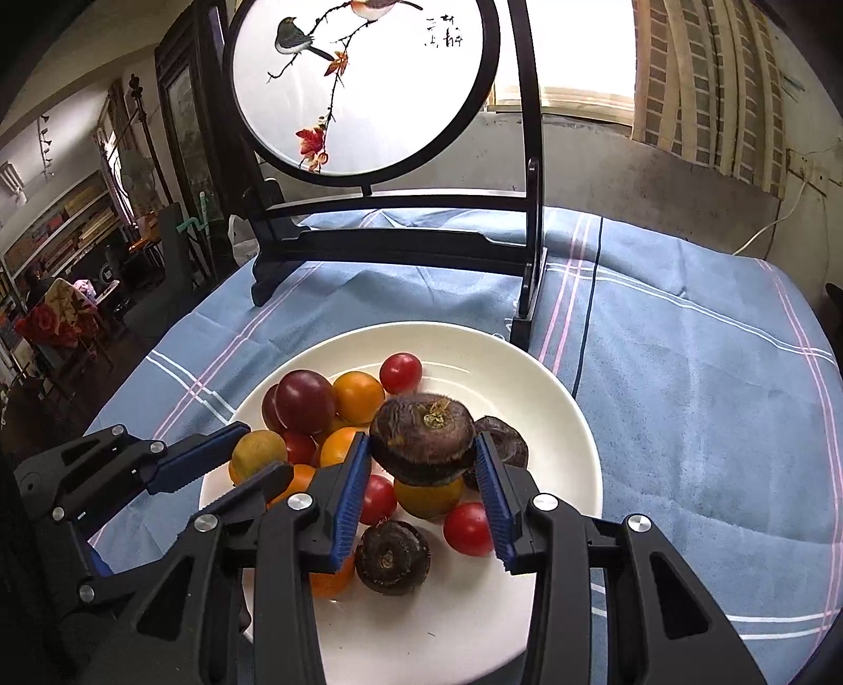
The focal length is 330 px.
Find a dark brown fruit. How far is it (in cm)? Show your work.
Pixel: (422, 436)
Endpoints: (370, 439), (473, 439)
Size in the image = 473 - 370 = 103 px
Physical size ≈ 4.0 cm
Depth = focal length · physical size / size in the image = 330 · 4.0 / 103 = 12.8 cm
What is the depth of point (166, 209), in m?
1.313
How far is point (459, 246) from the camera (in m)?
0.307
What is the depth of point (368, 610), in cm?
13.8
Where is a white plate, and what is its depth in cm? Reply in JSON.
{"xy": [463, 624], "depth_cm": 12.5}
